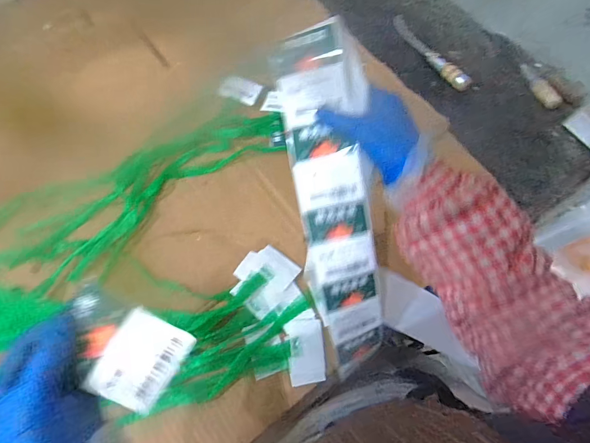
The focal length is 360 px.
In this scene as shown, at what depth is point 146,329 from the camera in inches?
9.52

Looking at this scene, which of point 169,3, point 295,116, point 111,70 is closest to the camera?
point 295,116

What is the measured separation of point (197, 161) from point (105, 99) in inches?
7.48

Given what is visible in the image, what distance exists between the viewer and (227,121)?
547 mm

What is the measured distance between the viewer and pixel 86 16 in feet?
2.072

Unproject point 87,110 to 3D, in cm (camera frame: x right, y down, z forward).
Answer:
(-32.1, -17.4, 55.7)

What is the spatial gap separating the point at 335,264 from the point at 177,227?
242mm

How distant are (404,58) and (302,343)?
1.788 ft

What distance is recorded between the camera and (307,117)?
0.338 metres

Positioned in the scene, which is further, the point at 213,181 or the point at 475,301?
the point at 213,181

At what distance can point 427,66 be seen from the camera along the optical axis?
0.619 meters

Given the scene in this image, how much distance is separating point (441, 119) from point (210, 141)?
0.354 m

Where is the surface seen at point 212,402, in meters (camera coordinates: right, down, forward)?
(-0.092, 0.204, 0.417)

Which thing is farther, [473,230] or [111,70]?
[111,70]

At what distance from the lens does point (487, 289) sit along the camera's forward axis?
288 mm

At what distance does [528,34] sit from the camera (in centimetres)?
70.8

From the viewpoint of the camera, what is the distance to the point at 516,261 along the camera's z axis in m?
0.282

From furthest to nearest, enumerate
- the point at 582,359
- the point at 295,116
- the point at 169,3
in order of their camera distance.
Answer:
the point at 169,3, the point at 295,116, the point at 582,359

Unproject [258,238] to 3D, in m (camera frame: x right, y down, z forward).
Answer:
(-0.049, 0.022, 0.489)

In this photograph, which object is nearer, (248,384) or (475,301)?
(475,301)

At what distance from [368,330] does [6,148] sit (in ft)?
1.857

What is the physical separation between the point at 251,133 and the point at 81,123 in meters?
0.260

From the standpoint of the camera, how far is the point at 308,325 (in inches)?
17.28
